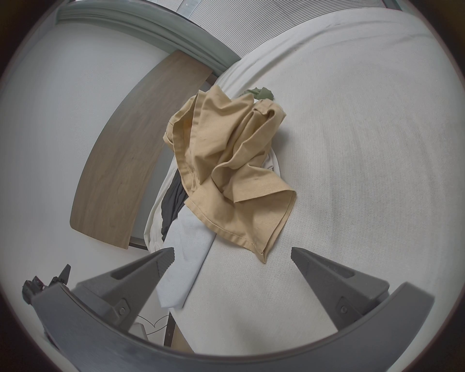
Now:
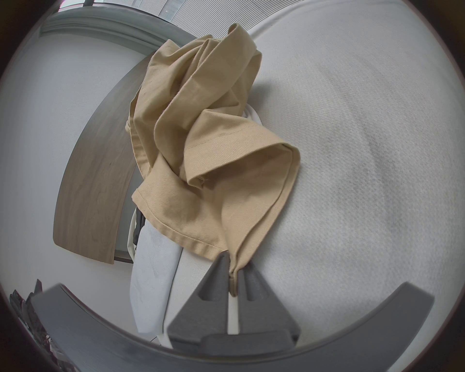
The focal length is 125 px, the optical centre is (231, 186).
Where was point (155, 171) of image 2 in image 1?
[206, 189]
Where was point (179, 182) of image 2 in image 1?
[223, 197]
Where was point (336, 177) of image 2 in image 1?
[311, 212]
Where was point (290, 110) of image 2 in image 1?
[297, 164]
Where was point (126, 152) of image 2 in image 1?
[148, 148]
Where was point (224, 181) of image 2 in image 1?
[254, 204]
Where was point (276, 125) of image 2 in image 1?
[287, 172]
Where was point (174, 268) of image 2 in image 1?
[206, 253]
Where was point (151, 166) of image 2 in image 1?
[200, 183]
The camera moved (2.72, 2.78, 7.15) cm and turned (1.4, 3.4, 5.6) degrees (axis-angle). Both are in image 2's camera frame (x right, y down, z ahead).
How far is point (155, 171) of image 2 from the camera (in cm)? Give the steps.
In image 1: (206, 189)
Lens distortion: too large to triangulate
Depth ≈ 10.4 cm
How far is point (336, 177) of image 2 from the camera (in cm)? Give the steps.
In image 1: (311, 212)
Lens distortion: too large to triangulate
Depth ≈ 5.3 cm
